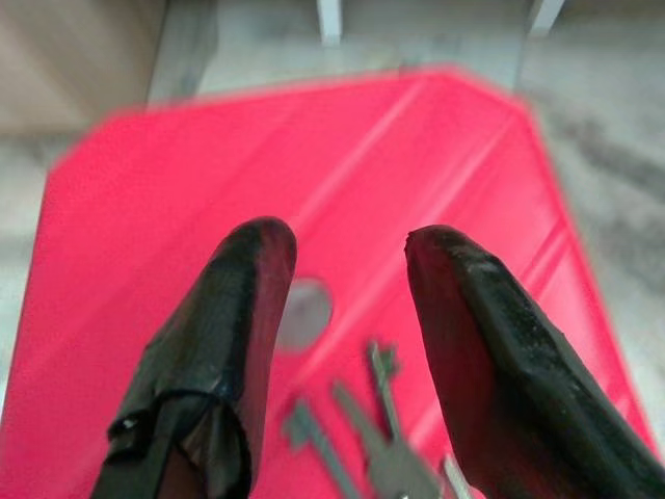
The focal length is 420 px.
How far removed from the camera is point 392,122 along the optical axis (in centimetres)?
21.7

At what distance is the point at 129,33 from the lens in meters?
0.768

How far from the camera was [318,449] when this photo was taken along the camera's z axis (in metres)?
0.155

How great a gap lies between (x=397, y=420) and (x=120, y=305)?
130 mm

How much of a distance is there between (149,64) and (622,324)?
941mm

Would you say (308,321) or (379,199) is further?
(379,199)

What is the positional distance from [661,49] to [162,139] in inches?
38.21

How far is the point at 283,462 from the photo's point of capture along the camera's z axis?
0.154 meters

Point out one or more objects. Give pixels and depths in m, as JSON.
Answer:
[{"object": "keys", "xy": [380, 442], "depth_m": 0.154}]

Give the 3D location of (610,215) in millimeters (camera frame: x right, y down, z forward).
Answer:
(438, -46, 657)

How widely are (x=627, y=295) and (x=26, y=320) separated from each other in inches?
27.87

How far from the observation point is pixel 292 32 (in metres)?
0.867

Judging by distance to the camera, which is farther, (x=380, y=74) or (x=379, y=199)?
(x=380, y=74)

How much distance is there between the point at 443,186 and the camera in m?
0.200

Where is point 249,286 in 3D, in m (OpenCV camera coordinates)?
(-0.013, 0.006, 0.065)

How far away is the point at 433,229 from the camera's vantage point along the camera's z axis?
9.3 centimetres

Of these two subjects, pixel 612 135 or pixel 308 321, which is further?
pixel 612 135

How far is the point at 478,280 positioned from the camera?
2.61 inches
